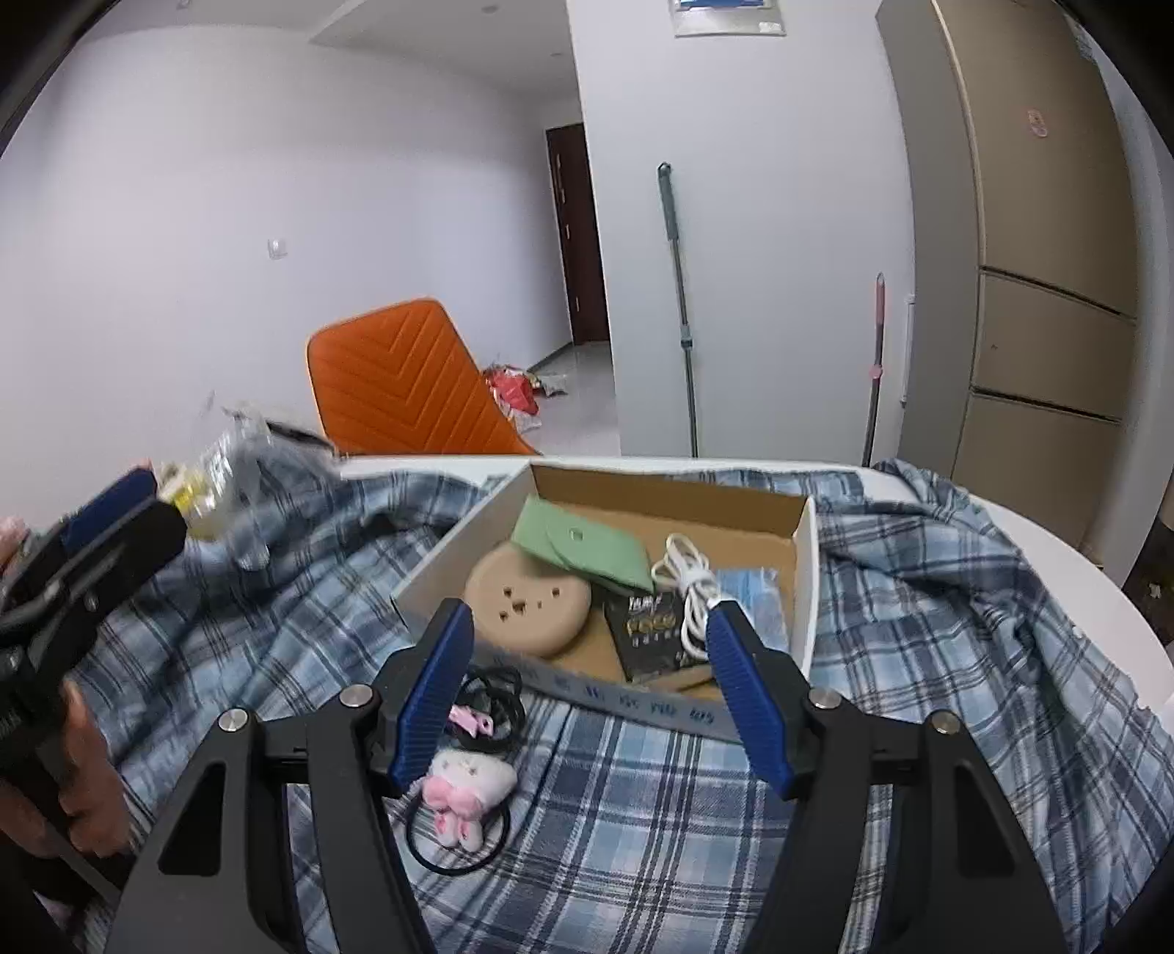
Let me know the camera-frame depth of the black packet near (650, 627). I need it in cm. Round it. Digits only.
25
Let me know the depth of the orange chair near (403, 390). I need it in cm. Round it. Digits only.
90
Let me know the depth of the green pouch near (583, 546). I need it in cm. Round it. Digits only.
29
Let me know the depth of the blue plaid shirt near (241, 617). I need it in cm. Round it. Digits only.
29
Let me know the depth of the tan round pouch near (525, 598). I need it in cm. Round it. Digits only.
27
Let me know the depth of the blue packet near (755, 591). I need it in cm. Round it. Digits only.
25
